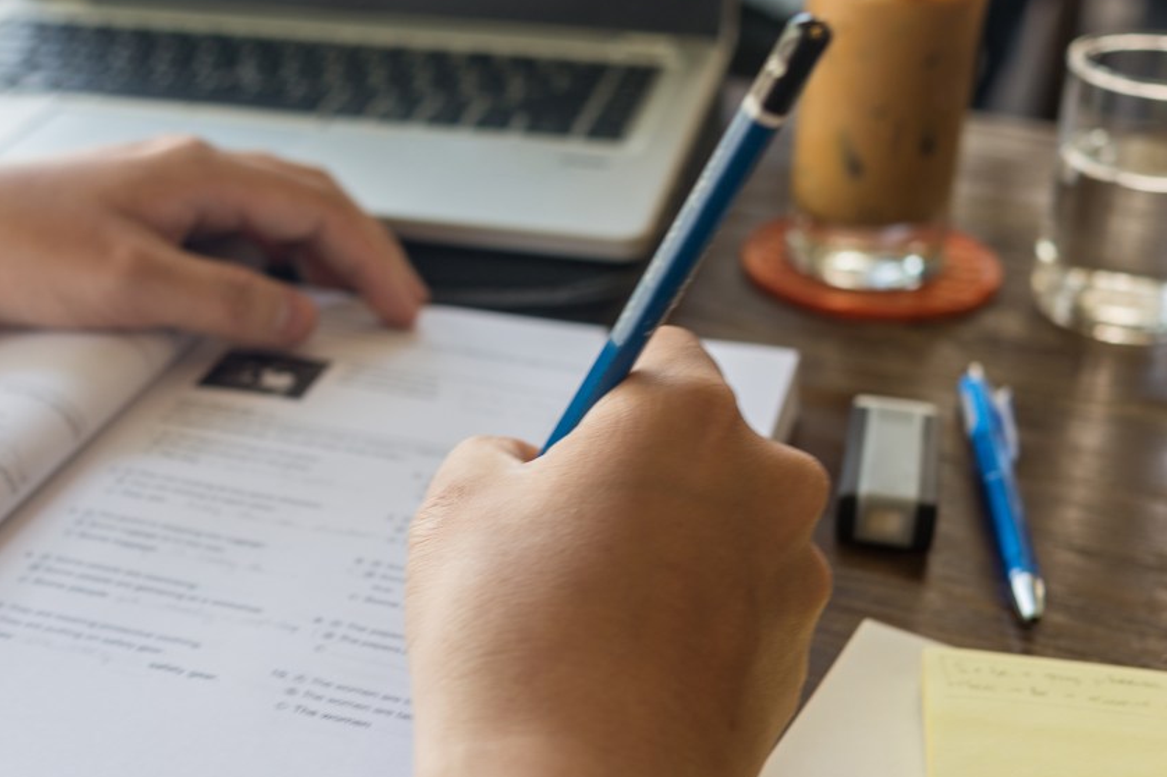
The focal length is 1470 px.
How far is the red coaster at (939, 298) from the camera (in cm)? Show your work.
Edge pixels: (740, 264), (1002, 282)
Actual size: about 13.7 cm
Size in pixels = sqrt((1002 - 740)^2 + (282 - 264)^2) = 263 px
Distance = focal length * actual size / size in pixels = 1470 * 13.7 / 263 = 76.6 cm
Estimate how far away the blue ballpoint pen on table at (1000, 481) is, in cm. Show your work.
Edge pixels: (974, 363), (1033, 623)
Actual size: about 10.7 cm
Size in pixels = sqrt((1033 - 974)^2 + (623 - 363)^2) = 267 px
Distance = focal length * actual size / size in pixels = 1470 * 10.7 / 267 = 58.9 cm
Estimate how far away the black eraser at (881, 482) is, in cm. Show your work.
Edge pixels: (887, 396), (887, 548)
Actual size: about 6.0 cm
Size in pixels = 548 - 396 = 152 px
Distance = focal length * actual size / size in pixels = 1470 * 6.0 / 152 = 58.0 cm
